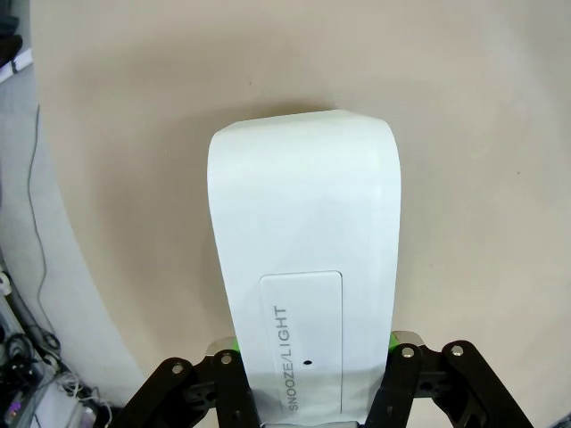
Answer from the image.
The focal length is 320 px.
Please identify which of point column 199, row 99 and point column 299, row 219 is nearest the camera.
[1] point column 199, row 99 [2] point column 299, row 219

[2]

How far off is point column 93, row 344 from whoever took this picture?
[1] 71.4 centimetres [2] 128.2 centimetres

[2]

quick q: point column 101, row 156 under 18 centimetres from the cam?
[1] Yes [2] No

[1]

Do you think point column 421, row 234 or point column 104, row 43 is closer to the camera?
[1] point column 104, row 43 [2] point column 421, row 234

[1]

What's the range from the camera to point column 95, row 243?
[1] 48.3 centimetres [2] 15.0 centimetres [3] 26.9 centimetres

[2]

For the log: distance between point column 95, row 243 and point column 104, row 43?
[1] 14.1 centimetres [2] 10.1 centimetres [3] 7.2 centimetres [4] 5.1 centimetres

[2]

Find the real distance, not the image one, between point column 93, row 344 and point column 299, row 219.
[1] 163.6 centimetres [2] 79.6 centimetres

[1]

